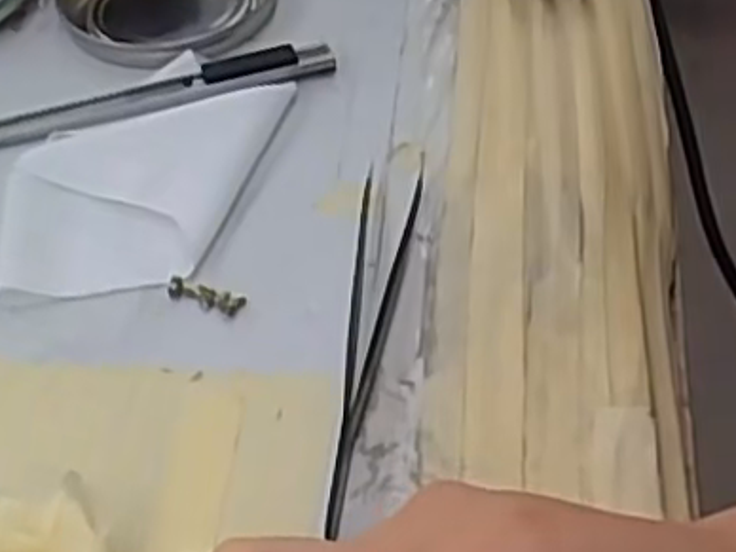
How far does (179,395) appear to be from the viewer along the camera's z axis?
0.30m

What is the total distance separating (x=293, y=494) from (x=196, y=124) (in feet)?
0.46

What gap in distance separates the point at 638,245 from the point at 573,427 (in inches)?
2.79

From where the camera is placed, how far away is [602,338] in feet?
1.00

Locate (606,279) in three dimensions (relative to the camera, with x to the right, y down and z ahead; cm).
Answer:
(6.5, 0.1, 32.0)

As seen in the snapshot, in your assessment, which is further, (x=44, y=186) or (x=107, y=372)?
(x=44, y=186)

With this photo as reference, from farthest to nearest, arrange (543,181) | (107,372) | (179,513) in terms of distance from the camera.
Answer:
(543,181), (107,372), (179,513)

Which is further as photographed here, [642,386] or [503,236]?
[503,236]

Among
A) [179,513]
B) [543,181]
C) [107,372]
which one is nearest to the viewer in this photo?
[179,513]

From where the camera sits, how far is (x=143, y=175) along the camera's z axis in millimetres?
351

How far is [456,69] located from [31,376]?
6.78 inches

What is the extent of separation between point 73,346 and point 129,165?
0.222 feet

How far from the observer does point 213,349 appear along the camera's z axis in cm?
30.9

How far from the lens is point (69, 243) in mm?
335

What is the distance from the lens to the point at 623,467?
277 millimetres

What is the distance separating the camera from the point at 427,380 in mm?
297

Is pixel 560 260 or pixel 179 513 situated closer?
pixel 179 513

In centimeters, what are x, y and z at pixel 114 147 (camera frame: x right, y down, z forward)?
(-7.9, -4.0, 36.1)

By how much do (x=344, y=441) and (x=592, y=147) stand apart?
0.12m

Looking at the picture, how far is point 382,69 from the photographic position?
394mm

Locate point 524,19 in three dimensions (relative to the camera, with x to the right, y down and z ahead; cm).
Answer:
(5.4, -8.8, 39.3)

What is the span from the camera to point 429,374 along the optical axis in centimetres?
29.9

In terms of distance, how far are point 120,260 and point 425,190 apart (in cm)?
9.1
